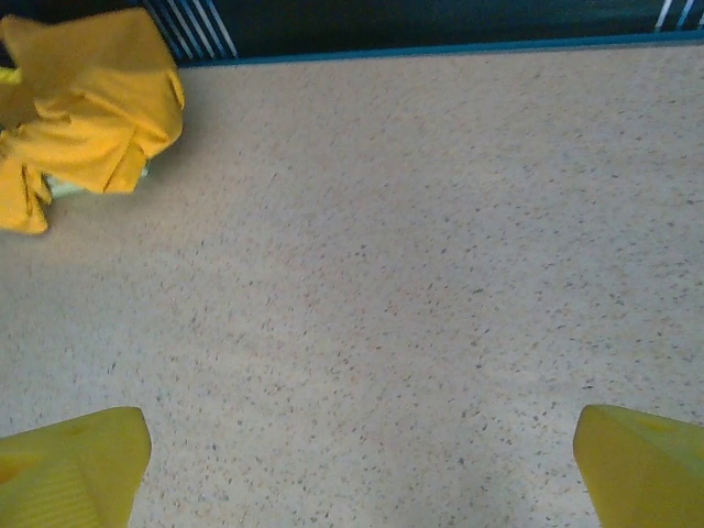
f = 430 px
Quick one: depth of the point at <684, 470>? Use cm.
6.4 cm from the camera.
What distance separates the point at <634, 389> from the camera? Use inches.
I'd estimate 11.3 in.
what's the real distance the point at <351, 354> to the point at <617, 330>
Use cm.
My estimate is 19.7 cm.
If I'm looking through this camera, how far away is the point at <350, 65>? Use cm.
I'd estimate 51.2 cm.
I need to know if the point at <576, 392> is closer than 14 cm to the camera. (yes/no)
No.
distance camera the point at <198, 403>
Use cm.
Looks like 35.8 cm.
